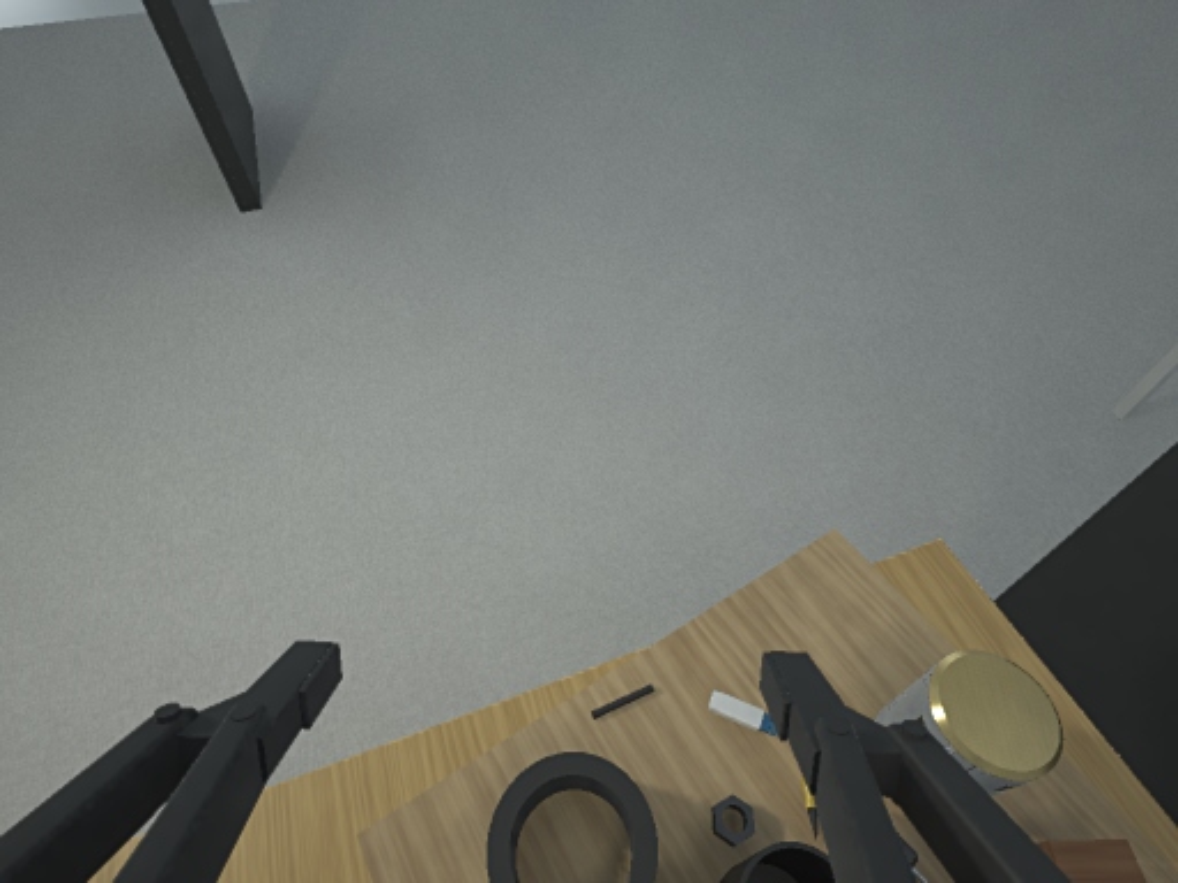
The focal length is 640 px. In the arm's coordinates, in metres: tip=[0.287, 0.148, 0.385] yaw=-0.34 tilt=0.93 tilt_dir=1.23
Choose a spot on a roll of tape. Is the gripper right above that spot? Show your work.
Roll of tape: pixel (567, 780)
Spot straight below the gripper: (572, 846)
Error right in the image: about -0.004 m
Error up in the image: about 0.033 m
Image right, in the arm's axes = (cos(yaw), sin(yaw)) = (cos(-0.34), sin(-0.34)) = (0.943, -0.333)
Image up, in the arm's axes = (-sin(yaw), cos(yaw)) = (0.333, 0.943)
Move = error right * image right + error up * image up = -0.004 * (0.943, -0.333) + 0.033 * (0.333, 0.943) = (0.007, 0.032) m
Goal = tip + move = (0.287, 0.148) + (0.007, 0.032) = (0.294, 0.180) m
Length of the move = sqrt(0.007^2 + 0.032^2) = 0.033 m
Lined up (within 0.02 m)? 0.033 >= 0.02, so no
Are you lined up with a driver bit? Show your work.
Driver bit: pixel (622, 702)
Spot straight below the gripper: (572, 846)
Error right in the image: about 0.033 m
Error up in the image: about 0.092 m
Image right, in the arm's axes = (cos(yaw), sin(yaw)) = (cos(-0.34), sin(-0.34)) = (0.943, -0.333)
Image up, in the arm's axes = (-sin(yaw), cos(yaw)) = (0.333, 0.943)
Move = error right * image right + error up * image up = 0.033 * (0.943, -0.333) + 0.092 * (0.333, 0.943) = (0.062, 0.076) m
Goal = tip + move = (0.287, 0.148) + (0.062, 0.076) = (0.349, 0.224) m
Length of the move = sqrt(0.062^2 + 0.076^2) = 0.098 m
Lined up (within 0.02 m)? 0.098 >= 0.02, so no
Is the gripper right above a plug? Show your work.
Plug: pixel (742, 713)
Spot straight below the gripper: (572, 846)
Error right in the image: about 0.121 m
Error up in the image: about 0.085 m
Image right, in the arm's axes = (cos(yaw), sin(yaw)) = (cos(-0.34), sin(-0.34)) = (0.943, -0.333)
Image up, in the arm's axes = (-sin(yaw), cos(yaw)) = (0.333, 0.943)
Move = error right * image right + error up * image up = 0.121 * (0.943, -0.333) + 0.085 * (0.333, 0.943) = (0.142, 0.040) m
Goal = tip + move = (0.287, 0.148) + (0.142, 0.040) = (0.429, 0.188) m
Length of the move = sqrt(0.142^2 + 0.040^2) = 0.148 m
Lined up (within 0.02 m)? 0.148 >= 0.02, so no
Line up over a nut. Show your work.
Nut: pixel (744, 815)
Spot straight below the gripper: (572, 846)
Error right in the image: about 0.115 m
Error up in the image: about 0.020 m
Image right, in the arm's axes = (cos(yaw), sin(yaw)) = (cos(-0.34), sin(-0.34)) = (0.943, -0.333)
Image up, in the arm's axes = (-sin(yaw), cos(yaw)) = (0.333, 0.943)
Move = error right * image right + error up * image up = 0.115 * (0.943, -0.333) + 0.020 * (0.333, 0.943) = (0.115, -0.019) m
Goal = tip + move = (0.287, 0.148) + (0.115, -0.019) = (0.402, 0.129) m
Length of the move = sqrt(0.115^2 + (-0.019)^2) = 0.117 m
Lined up before moving (within 0.02 m)? 0.117 >= 0.02, so no
